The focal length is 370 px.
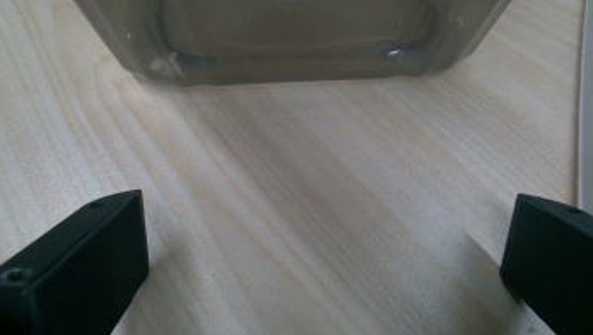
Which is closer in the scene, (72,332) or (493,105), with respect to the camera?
(72,332)

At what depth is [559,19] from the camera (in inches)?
5.66

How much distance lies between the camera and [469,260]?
0.099 meters

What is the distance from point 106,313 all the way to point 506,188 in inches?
4.20

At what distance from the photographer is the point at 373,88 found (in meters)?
0.126

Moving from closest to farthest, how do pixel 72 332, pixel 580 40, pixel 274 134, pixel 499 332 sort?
pixel 72 332 < pixel 499 332 < pixel 274 134 < pixel 580 40

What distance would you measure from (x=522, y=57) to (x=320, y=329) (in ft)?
0.383

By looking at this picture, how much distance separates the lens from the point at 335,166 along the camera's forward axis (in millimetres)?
111

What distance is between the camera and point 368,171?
110 millimetres

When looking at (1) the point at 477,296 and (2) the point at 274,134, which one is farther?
(2) the point at 274,134

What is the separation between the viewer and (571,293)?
0.225ft

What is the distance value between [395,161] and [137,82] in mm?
88

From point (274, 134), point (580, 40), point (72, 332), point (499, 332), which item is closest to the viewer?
point (72, 332)

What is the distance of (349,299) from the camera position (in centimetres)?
9.3

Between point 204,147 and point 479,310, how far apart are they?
0.087 metres

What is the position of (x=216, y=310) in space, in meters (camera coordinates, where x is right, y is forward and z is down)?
(-0.020, 0.091, 0.035)

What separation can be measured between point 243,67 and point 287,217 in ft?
0.180

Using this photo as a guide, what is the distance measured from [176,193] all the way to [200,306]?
0.106 ft

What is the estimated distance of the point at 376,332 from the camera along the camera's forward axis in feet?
0.293

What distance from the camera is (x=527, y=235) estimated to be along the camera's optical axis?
0.078 m

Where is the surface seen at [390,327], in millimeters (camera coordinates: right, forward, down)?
(23, 90, 39)

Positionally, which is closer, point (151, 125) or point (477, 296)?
point (477, 296)

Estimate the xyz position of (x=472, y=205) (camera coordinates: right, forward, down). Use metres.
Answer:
(0.050, 0.106, 0.011)
